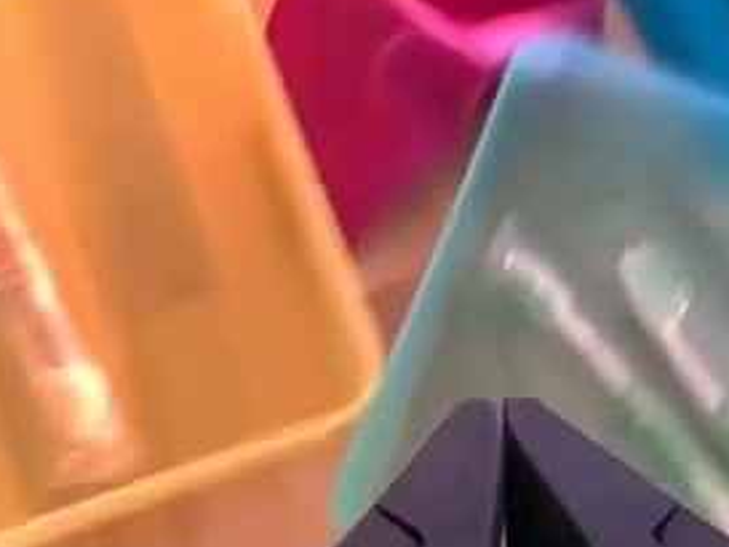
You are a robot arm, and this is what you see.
In camera coordinates, the spot at pixel (68, 257) has a depth of 33.8 centimetres.
The distance from the camera to the spot at pixel (276, 289) is 34.0 centimetres.
The direct distance between the spot at pixel (618, 404) and the spot at pixel (703, 76) works out to 13.2 centimetres.
Seen from the camera, the spot at pixel (618, 404) lies at a depth of 31.7 centimetres.
